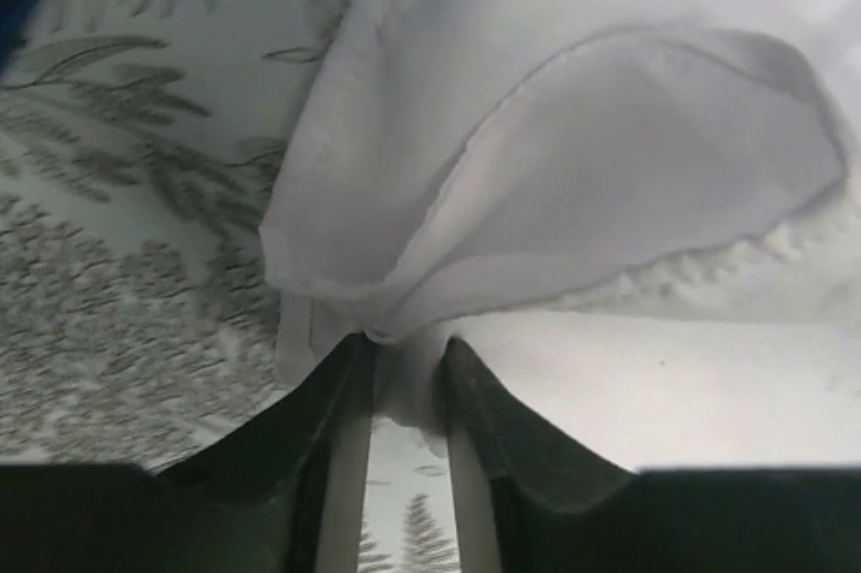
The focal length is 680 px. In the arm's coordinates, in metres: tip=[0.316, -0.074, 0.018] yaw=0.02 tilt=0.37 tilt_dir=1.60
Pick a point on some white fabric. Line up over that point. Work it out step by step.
White fabric: at (569, 112)
Spot straight below the gripper: (405, 354)
Offset right in the picture ≈ 0.030 m
Offset up in the picture ≈ 0.054 m
Picture right, in the arm's axes = (cos(yaw), sin(yaw)) = (cos(0.02), sin(0.02)) = (1.000, 0.020)
Picture up, in the arm's axes = (-sin(yaw), cos(yaw)) = (-0.020, 1.000)
Move = offset right × picture right + offset up × picture up = 0.030 × (1.000, 0.020) + 0.054 × (-0.020, 1.000) = (0.029, 0.055) m
Goal = tip + move = (0.316, -0.074) + (0.029, 0.055) = (0.345, -0.019) m
Length of the move = √(0.029² + 0.055²) = 0.062 m
Already lined up (within 0.02 m)? 0.062 ≥ 0.02, so no
